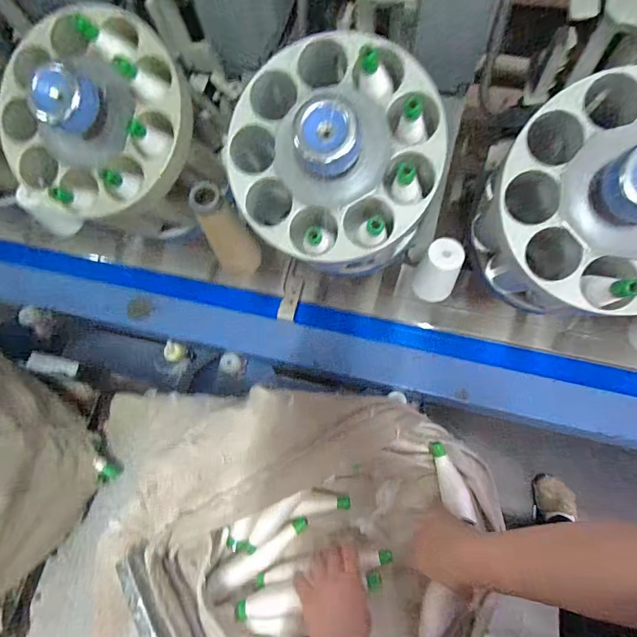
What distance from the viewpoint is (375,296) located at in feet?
3.345

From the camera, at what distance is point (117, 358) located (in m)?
1.111

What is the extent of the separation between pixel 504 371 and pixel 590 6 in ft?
2.075

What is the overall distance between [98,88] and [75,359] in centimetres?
90.4

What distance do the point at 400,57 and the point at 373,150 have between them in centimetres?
9.3

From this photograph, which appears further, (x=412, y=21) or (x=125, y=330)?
(x=125, y=330)

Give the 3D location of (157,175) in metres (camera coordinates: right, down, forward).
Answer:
(-0.197, -0.174, 0.491)

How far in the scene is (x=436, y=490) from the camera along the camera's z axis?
55.8 centimetres

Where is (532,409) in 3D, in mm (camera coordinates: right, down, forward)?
(480, 204, 834)

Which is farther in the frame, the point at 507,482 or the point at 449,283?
the point at 507,482

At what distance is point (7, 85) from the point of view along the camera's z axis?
0.486 meters

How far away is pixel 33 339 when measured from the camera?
41.22 inches

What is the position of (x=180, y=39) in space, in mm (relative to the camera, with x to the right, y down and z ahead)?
(-215, -436, 639)

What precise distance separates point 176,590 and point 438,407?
796 mm

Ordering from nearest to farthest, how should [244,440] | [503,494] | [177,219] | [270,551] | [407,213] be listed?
[407,213] → [244,440] → [270,551] → [177,219] → [503,494]

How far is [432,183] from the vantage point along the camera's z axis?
0.429m

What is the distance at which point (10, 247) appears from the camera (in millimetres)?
1128

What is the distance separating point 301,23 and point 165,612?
2.748 feet

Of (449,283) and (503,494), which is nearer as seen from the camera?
(449,283)

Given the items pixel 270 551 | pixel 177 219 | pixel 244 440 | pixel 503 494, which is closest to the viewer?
pixel 244 440

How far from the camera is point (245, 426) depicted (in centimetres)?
49.4

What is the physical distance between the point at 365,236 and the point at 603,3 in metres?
0.393

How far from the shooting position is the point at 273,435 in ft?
1.619
